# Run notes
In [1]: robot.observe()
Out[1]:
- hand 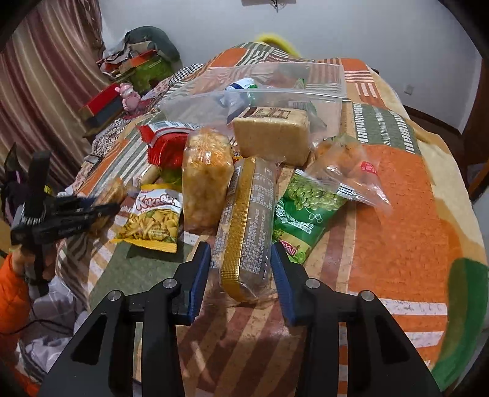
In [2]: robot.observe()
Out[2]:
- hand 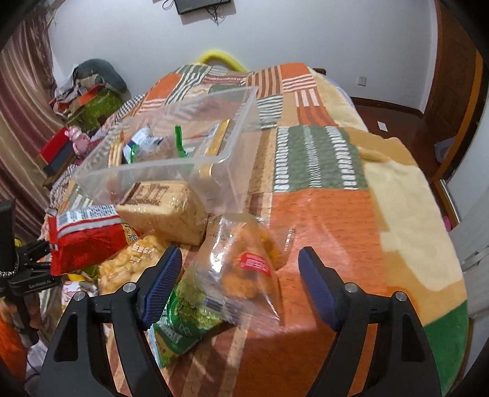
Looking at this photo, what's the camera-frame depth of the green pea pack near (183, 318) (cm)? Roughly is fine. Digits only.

10

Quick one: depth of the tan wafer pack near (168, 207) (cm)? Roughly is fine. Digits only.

13

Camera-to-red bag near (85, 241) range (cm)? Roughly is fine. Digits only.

13

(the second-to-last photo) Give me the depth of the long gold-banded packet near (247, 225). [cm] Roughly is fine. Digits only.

10

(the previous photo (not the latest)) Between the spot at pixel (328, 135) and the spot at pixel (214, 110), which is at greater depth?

spot at pixel (214, 110)

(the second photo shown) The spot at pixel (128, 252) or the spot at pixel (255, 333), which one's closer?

spot at pixel (255, 333)

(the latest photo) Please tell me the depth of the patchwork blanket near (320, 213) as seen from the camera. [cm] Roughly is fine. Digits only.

16

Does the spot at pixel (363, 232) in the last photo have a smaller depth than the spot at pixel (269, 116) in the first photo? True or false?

True.

